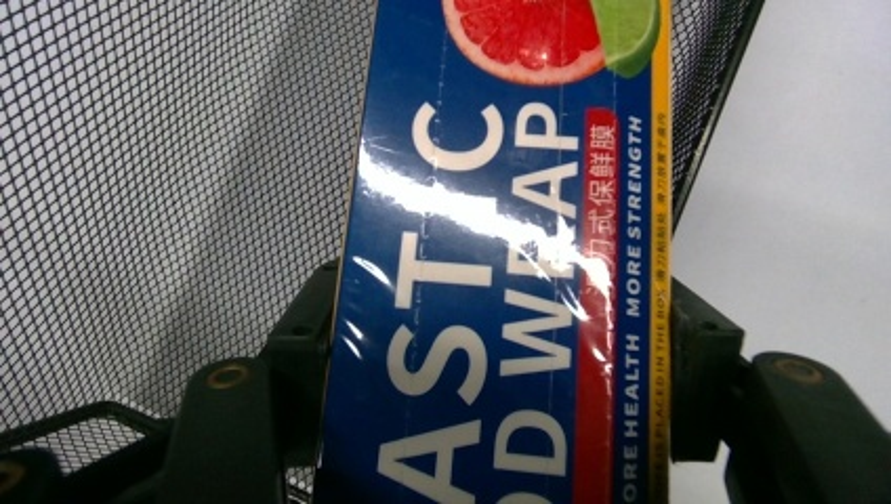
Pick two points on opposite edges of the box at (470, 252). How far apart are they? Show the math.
Real size ≈ 4.8 cm
Edge pixels: (343, 252), (669, 252)
Size in pixels = 669 − 343 = 326 px
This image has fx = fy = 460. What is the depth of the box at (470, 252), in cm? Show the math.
Distance from the camera = focal length × real size / size in pixels = 460 × 4.8 / 326 = 6.8 cm
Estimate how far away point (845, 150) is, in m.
0.173
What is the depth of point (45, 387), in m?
0.206
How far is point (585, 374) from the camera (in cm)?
6.4
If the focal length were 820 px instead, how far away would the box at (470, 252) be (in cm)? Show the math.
Distance from the camera = focal length × real size / size in pixels = 820 × 4.8 / 326 = 12.1 cm
